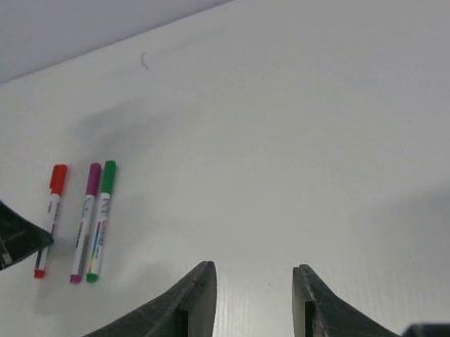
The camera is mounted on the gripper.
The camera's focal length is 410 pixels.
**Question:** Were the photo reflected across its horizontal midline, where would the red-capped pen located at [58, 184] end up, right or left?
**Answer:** Left.

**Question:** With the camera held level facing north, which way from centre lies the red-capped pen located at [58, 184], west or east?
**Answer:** West.

